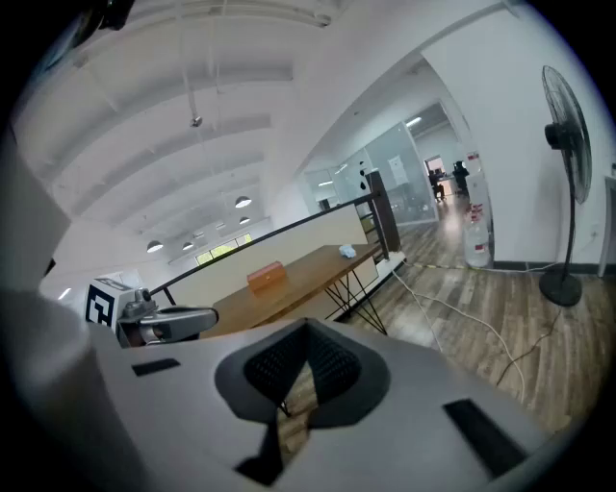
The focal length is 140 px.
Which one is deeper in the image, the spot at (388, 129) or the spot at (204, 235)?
spot at (204, 235)
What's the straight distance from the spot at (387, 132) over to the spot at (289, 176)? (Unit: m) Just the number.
2.65
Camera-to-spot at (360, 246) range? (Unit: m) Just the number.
0.85
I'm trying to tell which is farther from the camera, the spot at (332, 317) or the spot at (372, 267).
spot at (372, 267)
